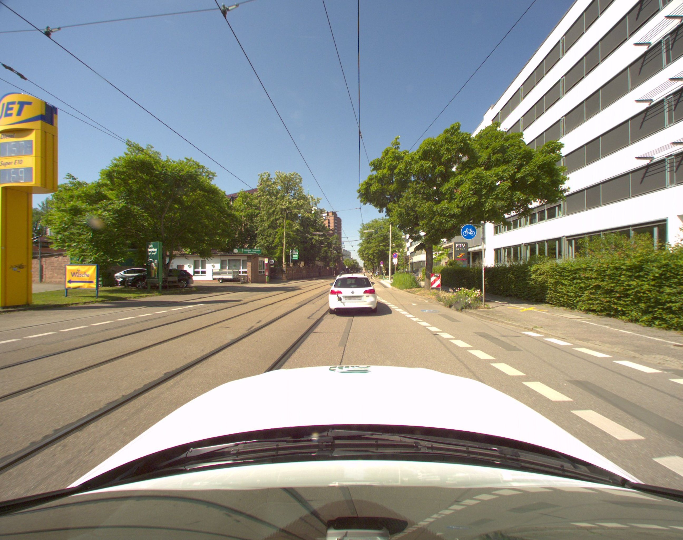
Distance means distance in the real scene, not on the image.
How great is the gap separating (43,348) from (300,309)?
679 centimetres

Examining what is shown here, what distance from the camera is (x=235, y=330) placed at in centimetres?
670

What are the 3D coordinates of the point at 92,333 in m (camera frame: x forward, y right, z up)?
(6.56, -6.51, -1.65)

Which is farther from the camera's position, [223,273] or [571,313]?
[223,273]

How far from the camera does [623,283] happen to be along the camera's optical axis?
7037 mm

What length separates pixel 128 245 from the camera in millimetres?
15748

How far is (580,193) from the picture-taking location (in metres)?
18.3

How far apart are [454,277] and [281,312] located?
53.6 ft

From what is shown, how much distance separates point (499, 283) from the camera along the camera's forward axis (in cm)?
1422

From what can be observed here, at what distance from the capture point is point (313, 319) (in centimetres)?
827

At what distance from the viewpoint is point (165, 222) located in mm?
21117

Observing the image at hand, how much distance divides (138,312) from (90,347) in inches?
219

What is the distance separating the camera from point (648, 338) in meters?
5.40

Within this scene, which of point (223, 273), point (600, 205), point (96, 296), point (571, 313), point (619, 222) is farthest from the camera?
point (223, 273)

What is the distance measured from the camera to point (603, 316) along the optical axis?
304 inches

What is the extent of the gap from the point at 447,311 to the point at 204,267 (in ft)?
100

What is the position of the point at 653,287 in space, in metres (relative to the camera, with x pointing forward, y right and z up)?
(6.38, 7.66, -0.46)

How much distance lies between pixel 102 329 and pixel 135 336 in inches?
70.0

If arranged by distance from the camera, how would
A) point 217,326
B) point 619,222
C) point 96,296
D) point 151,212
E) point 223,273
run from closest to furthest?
point 217,326 < point 96,296 < point 619,222 < point 151,212 < point 223,273

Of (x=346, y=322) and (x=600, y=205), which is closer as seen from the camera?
(x=346, y=322)

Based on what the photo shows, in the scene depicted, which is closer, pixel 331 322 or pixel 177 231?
pixel 331 322

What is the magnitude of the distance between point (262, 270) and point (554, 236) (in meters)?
31.6

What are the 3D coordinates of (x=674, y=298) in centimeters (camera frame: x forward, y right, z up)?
(581, 747, -67)
